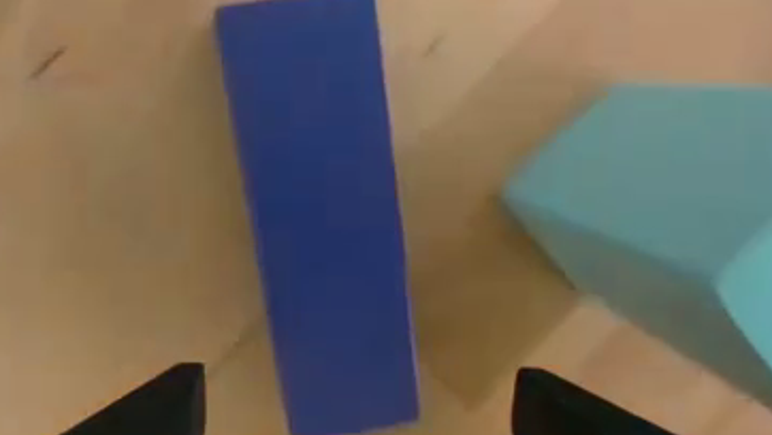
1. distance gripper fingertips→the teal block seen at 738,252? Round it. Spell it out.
Six centimetres.
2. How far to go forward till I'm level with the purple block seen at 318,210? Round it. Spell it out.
Two centimetres.
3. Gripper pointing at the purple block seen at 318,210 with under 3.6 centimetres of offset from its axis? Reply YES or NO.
YES.
